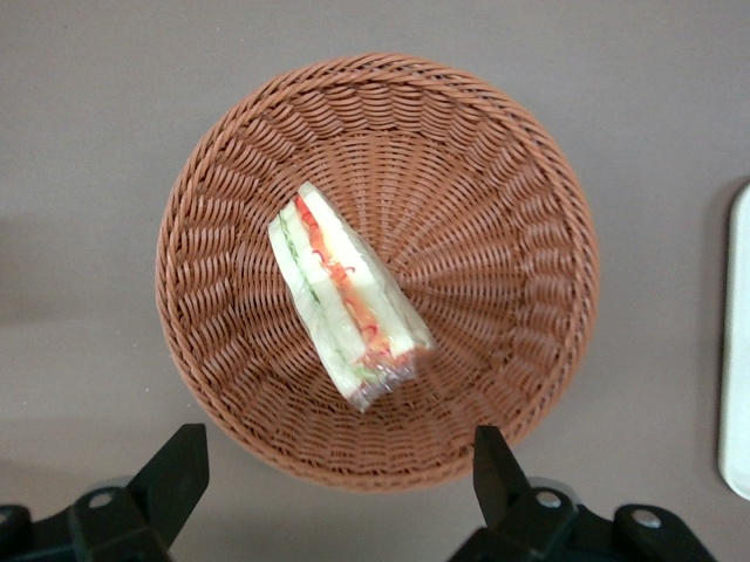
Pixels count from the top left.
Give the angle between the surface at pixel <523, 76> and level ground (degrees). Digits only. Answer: 0
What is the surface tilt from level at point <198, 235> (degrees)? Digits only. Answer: 62
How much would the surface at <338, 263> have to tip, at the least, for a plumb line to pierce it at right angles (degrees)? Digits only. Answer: 40
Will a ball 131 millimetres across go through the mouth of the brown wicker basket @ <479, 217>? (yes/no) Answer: yes
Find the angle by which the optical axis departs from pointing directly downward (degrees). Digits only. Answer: 8
